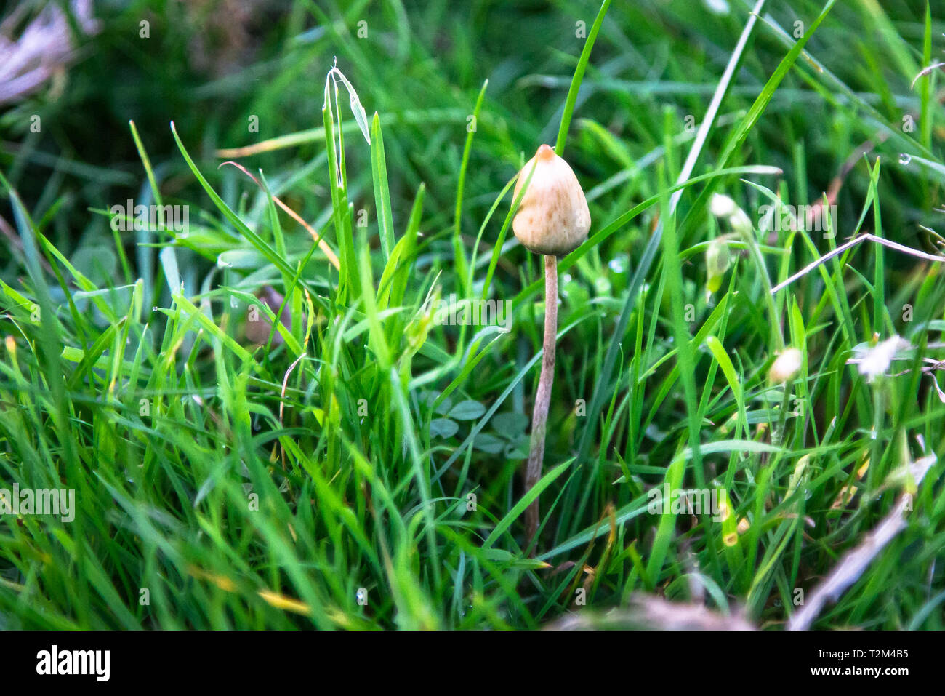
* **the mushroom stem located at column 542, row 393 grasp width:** 0.2 cm.
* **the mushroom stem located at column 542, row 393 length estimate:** 4.8 cm.
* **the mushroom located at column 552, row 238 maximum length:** 6.0 cm.
